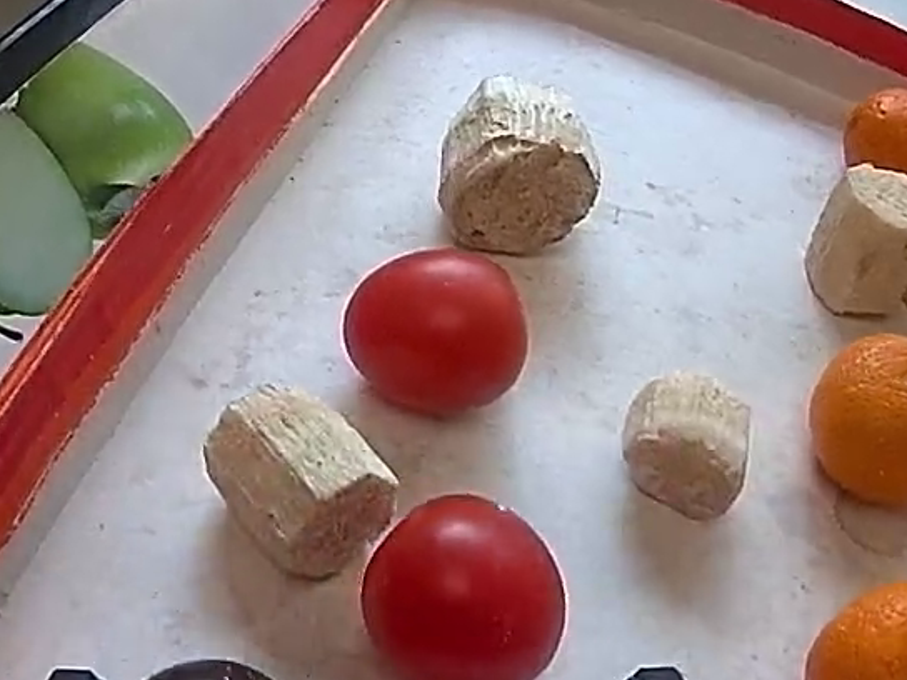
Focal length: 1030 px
Q: Which way must the camera pan, left or right, for the pale chunk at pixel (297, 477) to leave the frame without ever passing the middle?
(a) left
(b) right
A: b
Q: On the horizontal interval spanning the centers of the pale chunk and the tomato at pixel (464, 582), which end, right or left, is the pale chunk at?
(a) left
(b) right
A: a
